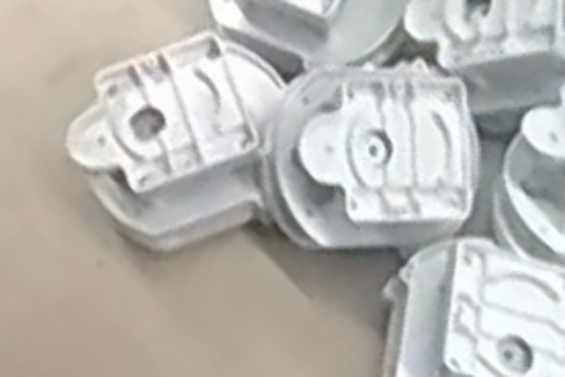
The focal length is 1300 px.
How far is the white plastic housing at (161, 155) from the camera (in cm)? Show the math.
Opposite edges: (65, 139), (264, 139)
Real size ≈ 6.6 cm
Apparent size = 264 − 65 = 199 px
Depth = focal length × real size / apparent size = 1300 × 6.6 / 199 = 43.1 cm
